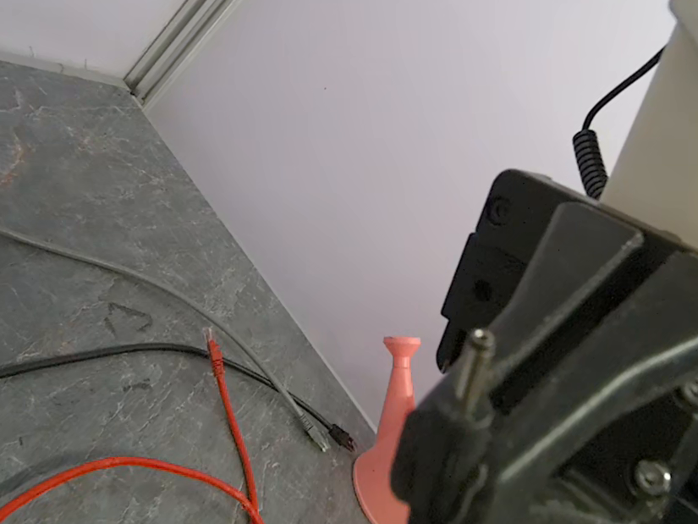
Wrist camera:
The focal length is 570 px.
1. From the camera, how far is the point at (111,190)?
roughly 60.9 cm
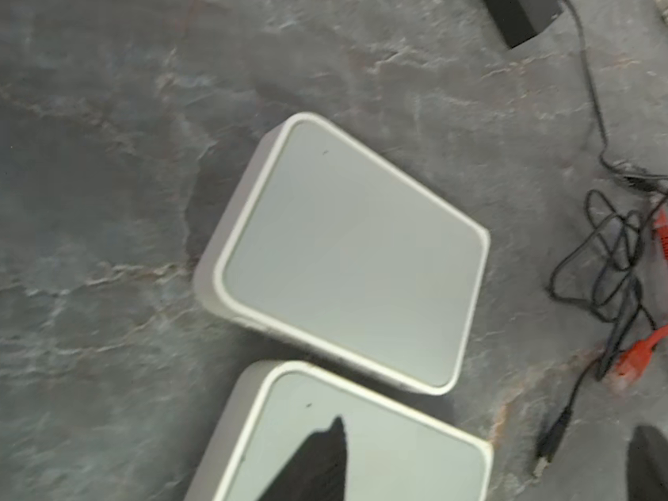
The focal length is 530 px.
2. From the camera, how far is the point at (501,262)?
roughly 26.9 cm
